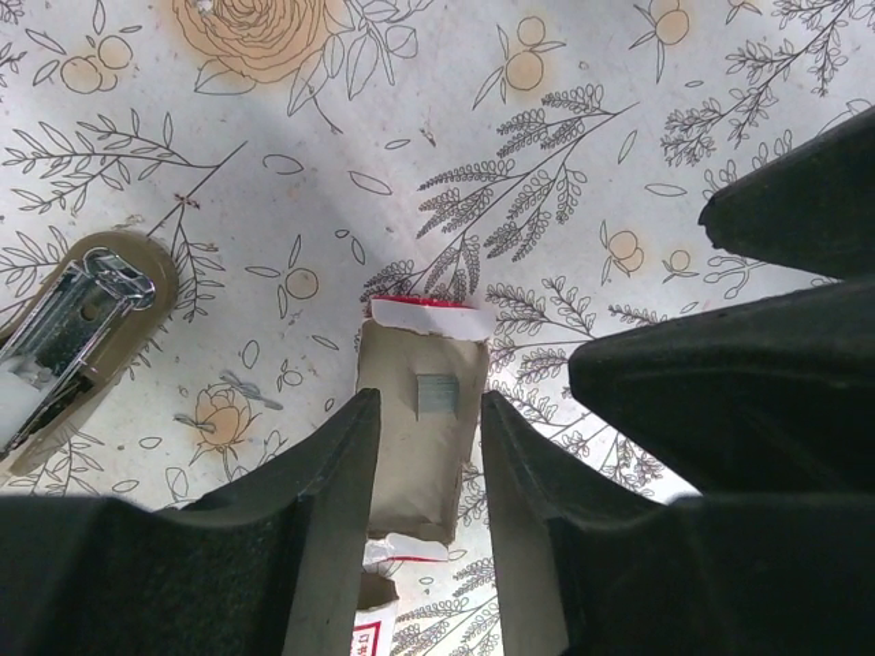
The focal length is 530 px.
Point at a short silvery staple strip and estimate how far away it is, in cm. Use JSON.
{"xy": [438, 394], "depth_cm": 16.3}
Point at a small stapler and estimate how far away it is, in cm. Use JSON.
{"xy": [69, 321], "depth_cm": 13.1}
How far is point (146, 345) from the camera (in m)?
0.151
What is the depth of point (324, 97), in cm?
14.7
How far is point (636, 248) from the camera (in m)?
0.168
